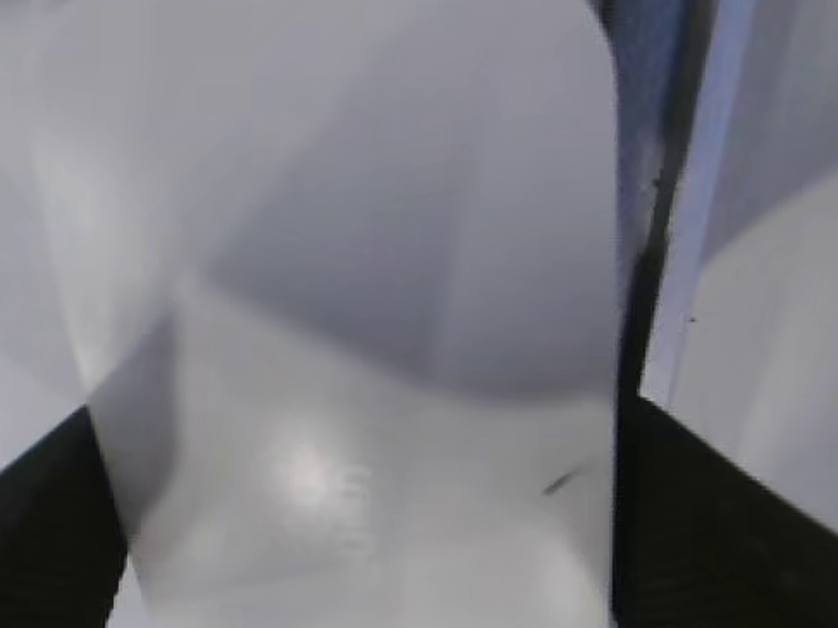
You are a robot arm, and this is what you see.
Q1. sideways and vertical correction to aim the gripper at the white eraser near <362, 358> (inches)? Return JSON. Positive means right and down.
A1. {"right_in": 0.0, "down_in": -0.9}

